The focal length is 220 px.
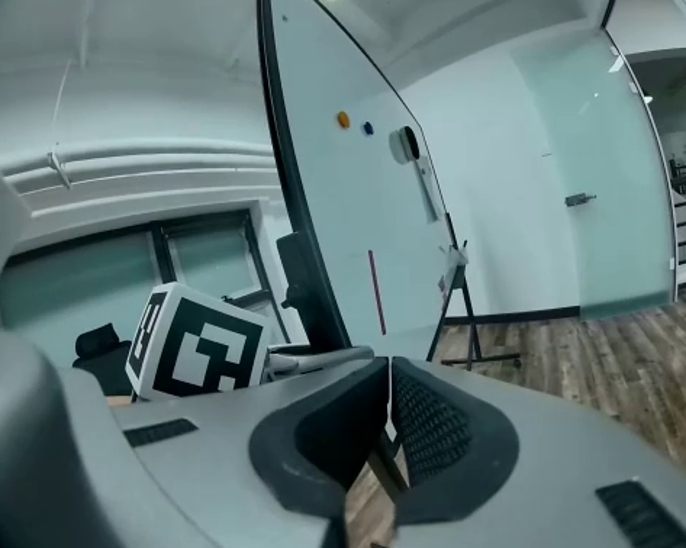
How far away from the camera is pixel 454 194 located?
172.7 centimetres

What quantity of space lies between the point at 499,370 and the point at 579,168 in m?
1.650

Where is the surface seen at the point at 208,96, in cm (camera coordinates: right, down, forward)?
(-141.7, -165.8, 164.3)

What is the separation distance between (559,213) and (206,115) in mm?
3220

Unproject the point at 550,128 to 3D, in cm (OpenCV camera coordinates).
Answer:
(153.3, -109.8, 96.8)

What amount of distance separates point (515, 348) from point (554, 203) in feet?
3.960

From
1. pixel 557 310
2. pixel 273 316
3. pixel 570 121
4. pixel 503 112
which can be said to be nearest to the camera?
pixel 570 121

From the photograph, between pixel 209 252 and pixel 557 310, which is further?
pixel 209 252

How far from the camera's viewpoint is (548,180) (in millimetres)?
1120

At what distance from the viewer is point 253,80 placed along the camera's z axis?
1.894 meters

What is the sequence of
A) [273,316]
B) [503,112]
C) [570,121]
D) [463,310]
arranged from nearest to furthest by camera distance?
1. [570,121]
2. [503,112]
3. [463,310]
4. [273,316]

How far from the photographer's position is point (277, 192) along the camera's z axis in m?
2.206

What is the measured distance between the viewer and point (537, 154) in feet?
3.663

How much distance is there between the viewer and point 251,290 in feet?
7.544

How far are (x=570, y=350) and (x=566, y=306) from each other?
19.34 inches

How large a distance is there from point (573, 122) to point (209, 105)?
10.459ft

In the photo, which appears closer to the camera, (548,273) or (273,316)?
(548,273)

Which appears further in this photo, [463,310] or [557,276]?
[463,310]

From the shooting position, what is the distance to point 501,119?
121.6cm

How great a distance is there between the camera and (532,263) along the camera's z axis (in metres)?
1.401

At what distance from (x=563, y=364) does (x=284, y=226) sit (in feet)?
8.648

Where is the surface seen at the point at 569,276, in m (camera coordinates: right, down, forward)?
(1.805, 0.072, 1.201)

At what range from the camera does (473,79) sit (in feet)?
4.034
